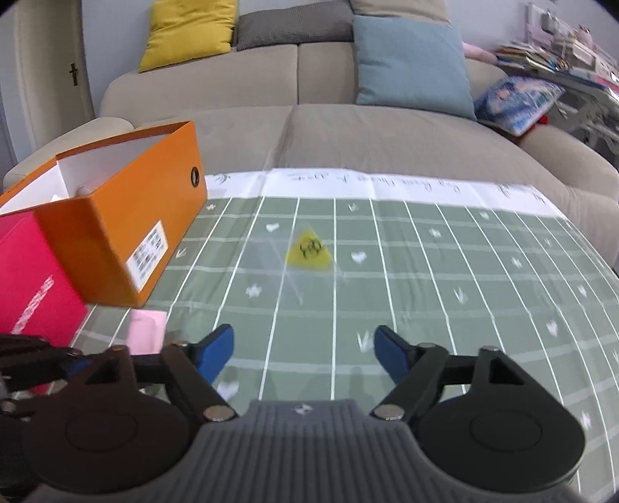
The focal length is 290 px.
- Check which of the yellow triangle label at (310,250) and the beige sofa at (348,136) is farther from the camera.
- The beige sofa is the more distant one.
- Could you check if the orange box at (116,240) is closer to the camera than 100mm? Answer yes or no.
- No.
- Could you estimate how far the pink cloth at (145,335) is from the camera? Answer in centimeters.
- Roughly 14.7cm.
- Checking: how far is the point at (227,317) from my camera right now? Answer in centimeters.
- Looks like 22.3cm.
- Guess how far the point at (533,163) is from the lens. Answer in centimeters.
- About 53.6cm.
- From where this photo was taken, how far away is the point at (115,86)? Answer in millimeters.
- Maybe 934mm.
